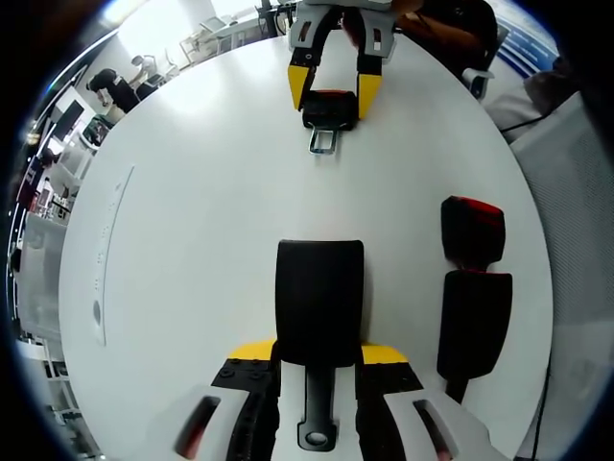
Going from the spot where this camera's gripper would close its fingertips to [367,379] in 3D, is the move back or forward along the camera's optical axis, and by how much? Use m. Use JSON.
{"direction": "back", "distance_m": 0.051}

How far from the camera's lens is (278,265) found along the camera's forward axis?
4.39 inches

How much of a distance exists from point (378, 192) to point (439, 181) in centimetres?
6.0

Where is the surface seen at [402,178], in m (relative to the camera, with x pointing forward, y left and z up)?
(0.150, -0.072, 0.053)

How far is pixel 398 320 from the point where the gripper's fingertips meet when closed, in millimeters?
54

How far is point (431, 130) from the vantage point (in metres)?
0.16

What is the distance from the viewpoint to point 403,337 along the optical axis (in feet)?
0.39

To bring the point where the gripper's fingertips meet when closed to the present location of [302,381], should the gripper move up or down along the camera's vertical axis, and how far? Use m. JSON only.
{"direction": "down", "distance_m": 0.040}

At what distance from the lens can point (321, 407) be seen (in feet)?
0.34

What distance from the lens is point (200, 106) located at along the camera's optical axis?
8.94 inches

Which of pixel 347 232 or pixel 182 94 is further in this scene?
pixel 182 94

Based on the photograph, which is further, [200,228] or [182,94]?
[182,94]

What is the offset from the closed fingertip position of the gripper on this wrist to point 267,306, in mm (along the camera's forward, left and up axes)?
(21, 37, 13)

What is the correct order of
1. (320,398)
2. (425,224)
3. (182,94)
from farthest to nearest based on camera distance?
(182,94), (425,224), (320,398)

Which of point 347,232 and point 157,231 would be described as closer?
point 347,232

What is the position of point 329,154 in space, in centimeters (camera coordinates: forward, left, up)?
(16.4, -1.3, 7.7)

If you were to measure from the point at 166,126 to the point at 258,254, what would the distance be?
0.30 metres

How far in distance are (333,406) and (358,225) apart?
136 millimetres

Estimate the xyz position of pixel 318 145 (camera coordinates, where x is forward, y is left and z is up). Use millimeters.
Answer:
(168, -4, 88)

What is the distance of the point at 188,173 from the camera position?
18.3 cm

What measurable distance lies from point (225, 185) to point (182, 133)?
0.15 meters

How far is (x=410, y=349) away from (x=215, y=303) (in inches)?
5.87

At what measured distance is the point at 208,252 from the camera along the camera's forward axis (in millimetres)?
154

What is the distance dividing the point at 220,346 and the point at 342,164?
0.583 ft

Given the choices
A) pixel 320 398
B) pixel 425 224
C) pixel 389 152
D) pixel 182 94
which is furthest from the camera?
pixel 182 94

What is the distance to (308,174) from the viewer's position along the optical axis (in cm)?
16.1

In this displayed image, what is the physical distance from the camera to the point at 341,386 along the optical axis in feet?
0.38
